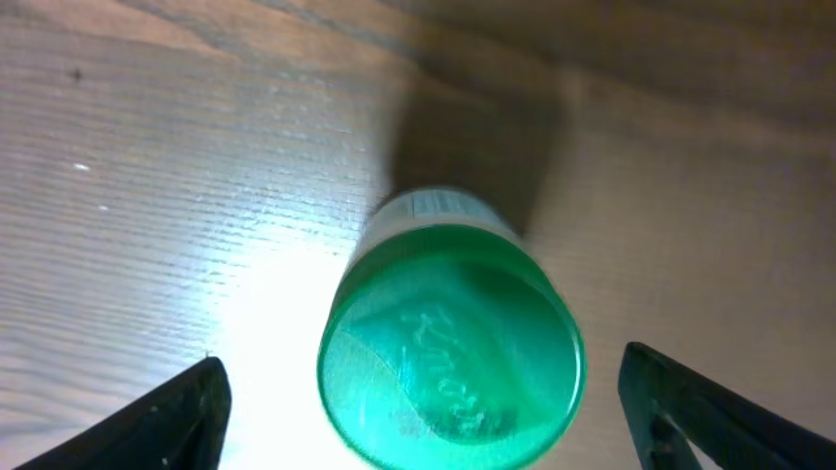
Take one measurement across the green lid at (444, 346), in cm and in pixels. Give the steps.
Real span ≈ 6.1 cm
Opposite edges: (321, 346), (581, 346)
Span in pixels = 581 - 321 = 260 px
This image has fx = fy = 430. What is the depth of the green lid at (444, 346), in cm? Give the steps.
Depth = focal length × real span / span in pixels = 430 × 6.1 / 260 = 10.1 cm
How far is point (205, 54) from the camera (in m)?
0.159
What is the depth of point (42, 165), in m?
0.170
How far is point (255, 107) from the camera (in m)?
0.165
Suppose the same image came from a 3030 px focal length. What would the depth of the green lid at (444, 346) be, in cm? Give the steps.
Depth = focal length × real span / span in pixels = 3030 × 6.1 / 260 = 71.1 cm
